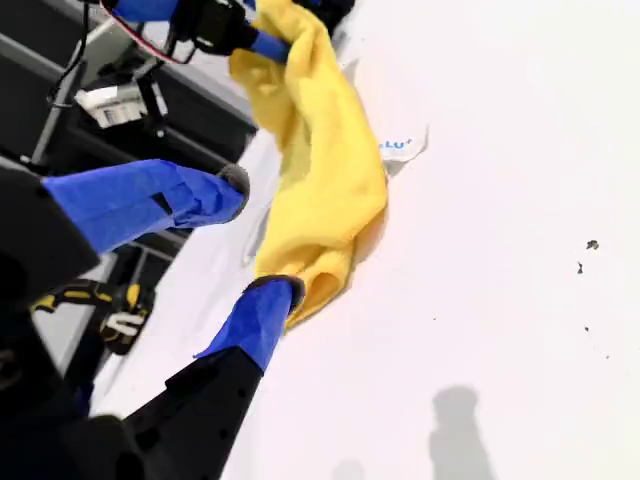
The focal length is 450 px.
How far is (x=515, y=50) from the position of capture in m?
0.23

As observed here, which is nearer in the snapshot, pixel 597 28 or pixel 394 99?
pixel 597 28

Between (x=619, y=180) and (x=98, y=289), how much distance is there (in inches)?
29.37

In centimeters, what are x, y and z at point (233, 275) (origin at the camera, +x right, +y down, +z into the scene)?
(-9.1, 3.6, 45.6)

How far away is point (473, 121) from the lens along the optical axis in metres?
0.24

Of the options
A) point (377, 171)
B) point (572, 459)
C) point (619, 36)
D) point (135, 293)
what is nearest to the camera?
point (572, 459)

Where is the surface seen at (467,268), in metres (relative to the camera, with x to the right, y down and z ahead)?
(0.062, 0.012, 0.194)

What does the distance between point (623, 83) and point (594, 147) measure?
0.090ft

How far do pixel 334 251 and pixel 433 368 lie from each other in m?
0.11

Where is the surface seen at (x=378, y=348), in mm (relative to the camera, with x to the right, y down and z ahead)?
(26, 52, 217)

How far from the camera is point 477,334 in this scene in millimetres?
174

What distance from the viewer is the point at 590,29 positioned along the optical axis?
0.641 ft

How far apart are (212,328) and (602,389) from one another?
1.228 feet

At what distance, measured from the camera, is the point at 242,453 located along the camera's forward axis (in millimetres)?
287

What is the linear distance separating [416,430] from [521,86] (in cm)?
16.4

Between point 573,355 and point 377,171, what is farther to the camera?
point 377,171

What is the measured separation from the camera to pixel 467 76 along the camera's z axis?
0.26m

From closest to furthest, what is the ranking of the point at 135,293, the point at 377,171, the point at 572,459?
1. the point at 572,459
2. the point at 377,171
3. the point at 135,293

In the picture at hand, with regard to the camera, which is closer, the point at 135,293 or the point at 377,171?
the point at 377,171

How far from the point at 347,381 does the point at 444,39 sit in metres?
0.23

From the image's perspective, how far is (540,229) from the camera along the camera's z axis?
17.2cm

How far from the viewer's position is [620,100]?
0.550 ft

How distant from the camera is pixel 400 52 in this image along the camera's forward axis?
36.2 cm
